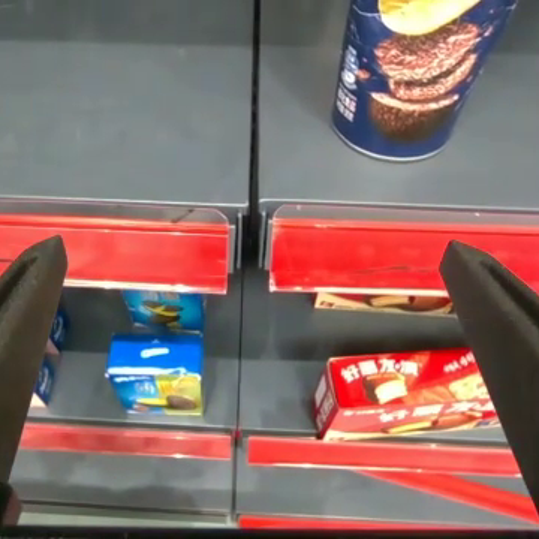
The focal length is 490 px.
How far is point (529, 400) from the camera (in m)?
0.090
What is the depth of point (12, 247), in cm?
26.0
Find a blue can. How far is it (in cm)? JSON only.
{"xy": [413, 75], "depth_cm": 22.3}
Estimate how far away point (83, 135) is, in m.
0.283
